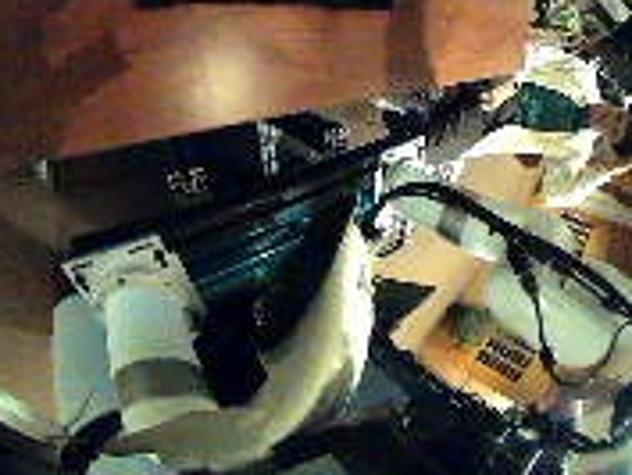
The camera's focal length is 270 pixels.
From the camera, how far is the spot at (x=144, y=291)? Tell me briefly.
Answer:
About 0.307m.
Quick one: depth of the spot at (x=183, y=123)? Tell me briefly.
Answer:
0.203m from the camera.
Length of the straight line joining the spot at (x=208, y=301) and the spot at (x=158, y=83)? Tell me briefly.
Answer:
Just about 0.314m.
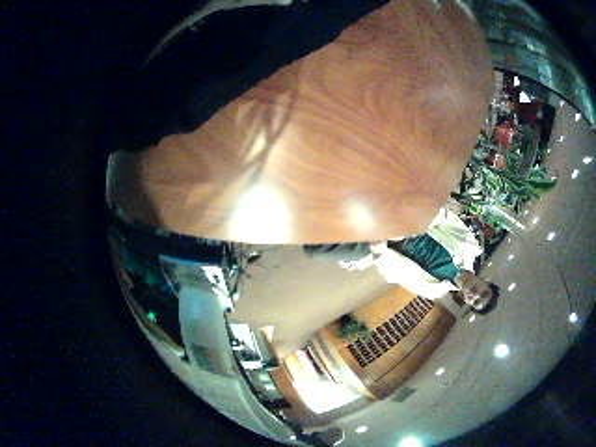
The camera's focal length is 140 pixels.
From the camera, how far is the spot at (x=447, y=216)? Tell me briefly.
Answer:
About 0.735m.
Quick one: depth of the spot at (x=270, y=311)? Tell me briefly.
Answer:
1.444m from the camera.
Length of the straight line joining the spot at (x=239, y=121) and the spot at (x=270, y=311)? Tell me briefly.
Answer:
Just about 2.512m.
